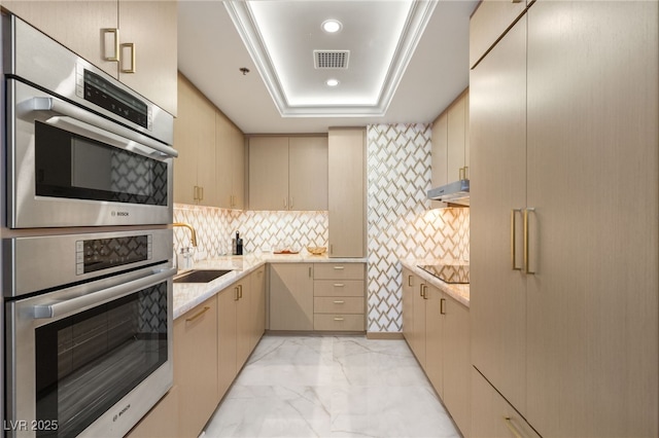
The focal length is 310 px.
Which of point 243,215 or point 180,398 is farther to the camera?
point 243,215

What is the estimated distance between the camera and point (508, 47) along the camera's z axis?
1.24 m

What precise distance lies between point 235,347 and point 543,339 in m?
2.05

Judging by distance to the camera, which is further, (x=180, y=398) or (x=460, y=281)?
(x=460, y=281)

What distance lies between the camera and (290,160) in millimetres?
3871

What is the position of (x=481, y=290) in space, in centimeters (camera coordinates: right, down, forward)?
(71, 34, 147)

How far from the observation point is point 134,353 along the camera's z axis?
1070mm

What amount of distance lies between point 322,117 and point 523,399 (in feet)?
9.35

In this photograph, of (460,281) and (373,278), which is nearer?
(460,281)

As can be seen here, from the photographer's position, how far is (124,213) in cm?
100

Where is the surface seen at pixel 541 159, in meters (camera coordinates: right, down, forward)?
(0.70, -0.20, 1.04)

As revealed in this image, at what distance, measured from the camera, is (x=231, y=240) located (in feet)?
13.1

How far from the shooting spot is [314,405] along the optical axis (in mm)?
2211

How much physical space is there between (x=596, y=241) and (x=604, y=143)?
0.82ft

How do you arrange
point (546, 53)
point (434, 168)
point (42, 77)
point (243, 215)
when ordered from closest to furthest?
point (42, 77)
point (546, 53)
point (434, 168)
point (243, 215)

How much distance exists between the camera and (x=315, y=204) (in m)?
3.85

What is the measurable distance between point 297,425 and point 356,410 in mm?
426

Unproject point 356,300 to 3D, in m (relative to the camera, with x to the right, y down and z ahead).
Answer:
(0.31, 0.93, 3.54)

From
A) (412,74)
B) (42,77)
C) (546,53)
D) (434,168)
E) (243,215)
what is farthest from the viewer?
(243,215)

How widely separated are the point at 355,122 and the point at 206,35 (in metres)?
1.93

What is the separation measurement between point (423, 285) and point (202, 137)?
2209 mm

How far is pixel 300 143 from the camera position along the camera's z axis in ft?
12.7

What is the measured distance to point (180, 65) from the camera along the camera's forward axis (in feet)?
7.08
